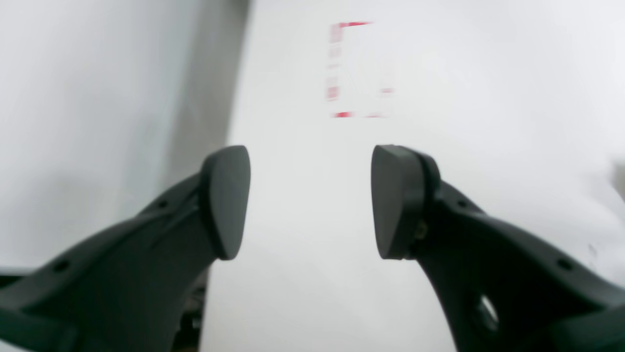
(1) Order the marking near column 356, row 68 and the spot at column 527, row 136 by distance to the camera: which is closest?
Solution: The spot at column 527, row 136.
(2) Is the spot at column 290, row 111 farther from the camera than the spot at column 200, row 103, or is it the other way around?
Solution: The spot at column 200, row 103.
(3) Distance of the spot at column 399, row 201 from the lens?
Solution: Around 0.080 m.
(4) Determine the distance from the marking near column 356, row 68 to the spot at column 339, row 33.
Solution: Around 0.071 m.
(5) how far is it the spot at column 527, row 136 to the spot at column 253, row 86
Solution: Around 0.371 m.
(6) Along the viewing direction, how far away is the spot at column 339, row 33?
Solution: Around 0.407 m.
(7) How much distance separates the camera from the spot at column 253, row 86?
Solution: Around 0.407 m.
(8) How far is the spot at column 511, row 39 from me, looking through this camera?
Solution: Around 0.347 m.
